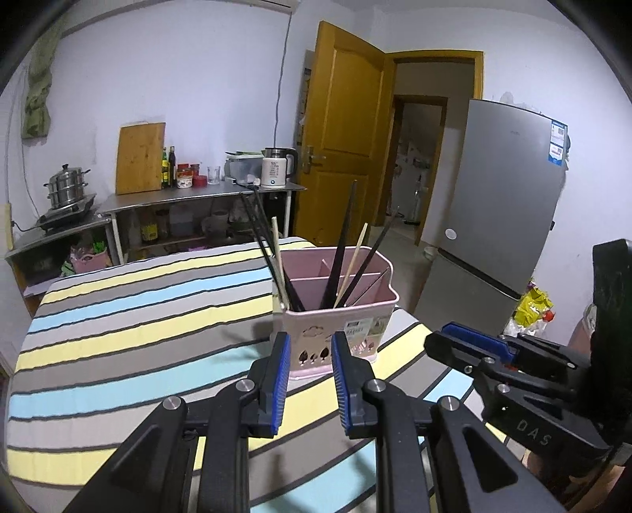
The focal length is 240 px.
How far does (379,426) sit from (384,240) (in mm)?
3045

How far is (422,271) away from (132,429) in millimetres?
2530

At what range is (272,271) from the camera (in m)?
0.247

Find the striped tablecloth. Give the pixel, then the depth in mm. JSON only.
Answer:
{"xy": [130, 316], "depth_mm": 335}

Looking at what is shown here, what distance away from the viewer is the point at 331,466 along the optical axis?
0.193 m

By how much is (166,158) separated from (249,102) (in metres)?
0.684

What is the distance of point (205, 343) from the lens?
0.322 meters

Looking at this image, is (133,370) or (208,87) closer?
(133,370)

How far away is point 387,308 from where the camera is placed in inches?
11.29

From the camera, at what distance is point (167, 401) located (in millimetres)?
65

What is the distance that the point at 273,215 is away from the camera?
1.680 metres

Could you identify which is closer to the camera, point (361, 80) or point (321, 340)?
point (321, 340)

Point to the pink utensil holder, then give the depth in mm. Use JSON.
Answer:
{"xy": [309, 323], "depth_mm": 258}

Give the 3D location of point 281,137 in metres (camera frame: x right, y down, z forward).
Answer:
(-0.234, -1.045, 1.611)

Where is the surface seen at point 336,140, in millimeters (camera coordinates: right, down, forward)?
(163, -934, 1487)

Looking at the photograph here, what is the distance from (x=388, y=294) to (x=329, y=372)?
132mm

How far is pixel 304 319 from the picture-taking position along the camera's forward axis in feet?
0.828

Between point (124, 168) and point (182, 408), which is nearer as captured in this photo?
point (182, 408)

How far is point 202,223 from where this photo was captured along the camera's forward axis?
1.461 m
